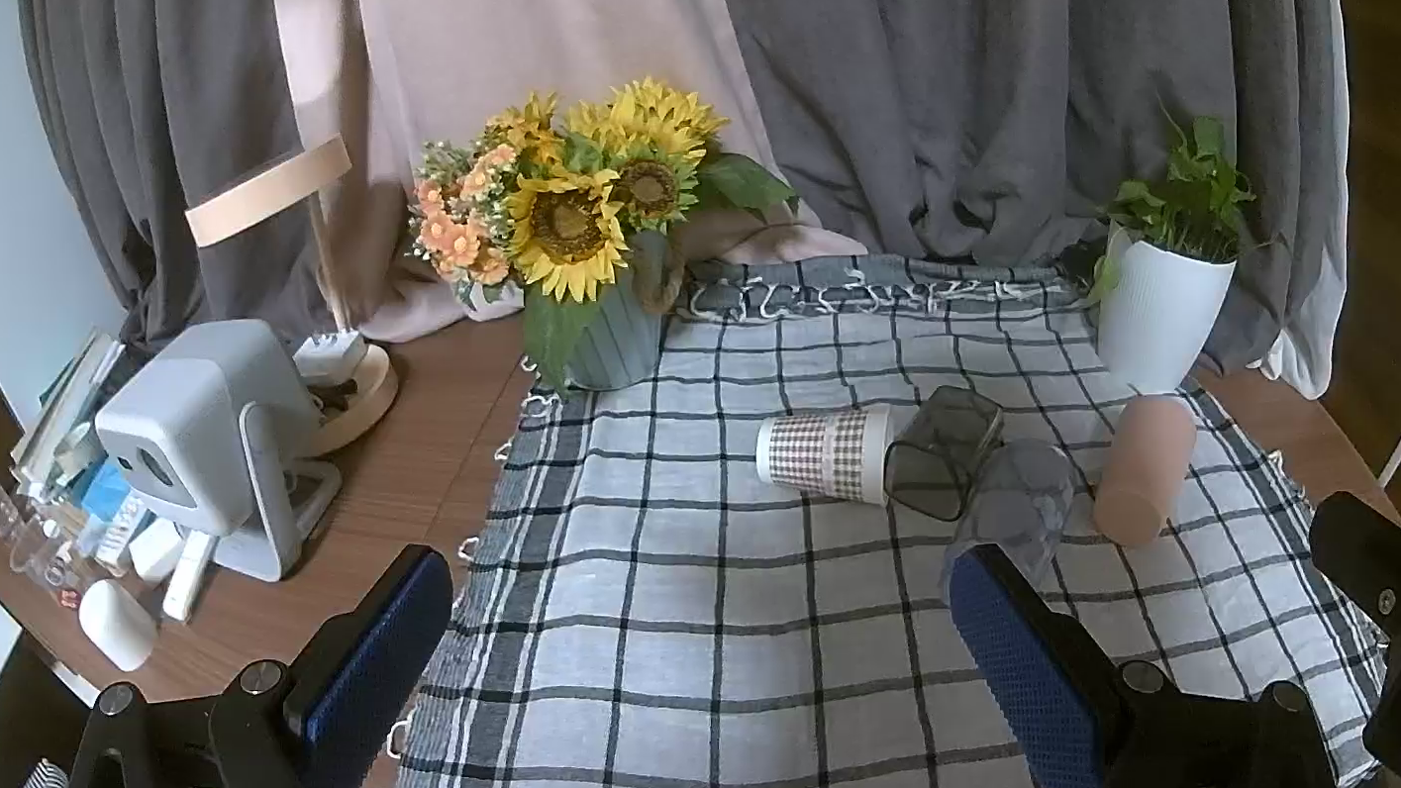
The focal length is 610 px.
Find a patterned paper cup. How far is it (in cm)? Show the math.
Location: (831, 452)
Opposite edges: (819, 493), (832, 412)
Span in the image = sqrt((832 - 819)^2 + (493 - 412)^2) = 82 px
Physical span ≈ 5.8 cm
Depth = focal length * physical span / span in the image = 610 * 5.8 / 82 = 43.1 cm
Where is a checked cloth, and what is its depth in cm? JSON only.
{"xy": [704, 707], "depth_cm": 31.7}
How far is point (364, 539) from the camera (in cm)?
44.9
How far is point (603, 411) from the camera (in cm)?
55.2
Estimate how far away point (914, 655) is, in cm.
32.8
